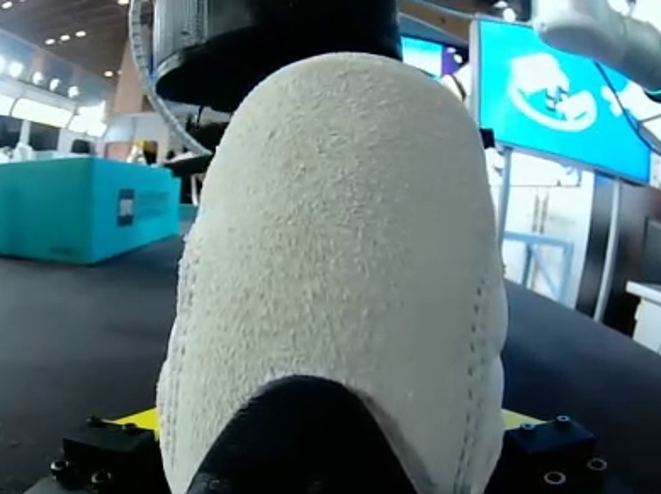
Who's farther from the camera here, the spot at x=82, y=29 or the spot at x=551, y=280?
[A] the spot at x=551, y=280
[B] the spot at x=82, y=29
[B] the spot at x=82, y=29
does the camera sit more than 2.3 m from the spot at x=126, y=94
[A] No
[B] Yes
[B] Yes
Please estimate how far the spot at x=532, y=207 lies from the spot at x=520, y=369.
[A] 7.18 m
[B] 3.89 m
[B] 3.89 m
Along the viewing direction, how far away is the spot at x=315, y=241?
[A] 0.13 m
[B] 0.06 m
[B] 0.06 m
What is the depth value of the spot at x=532, y=207?
[A] 6.33 m
[B] 3.48 m
[C] 1.92 m
[D] 11.50 m
[B] 3.48 m
